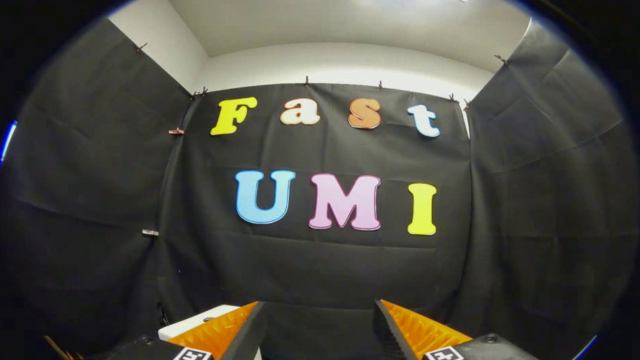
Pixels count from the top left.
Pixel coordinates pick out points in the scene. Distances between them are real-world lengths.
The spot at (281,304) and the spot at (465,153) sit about 154.0 centimetres from each other.
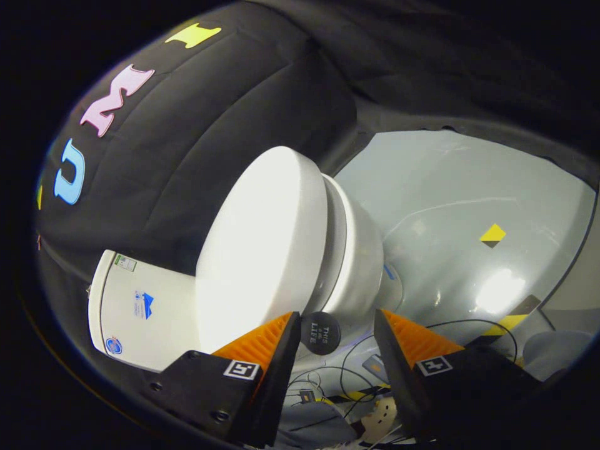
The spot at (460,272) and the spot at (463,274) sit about 0.8 centimetres from each other.
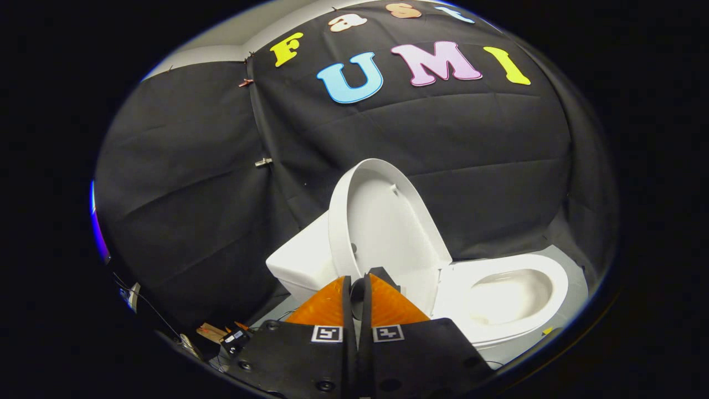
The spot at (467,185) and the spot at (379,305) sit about 73.9 centimetres from each other.
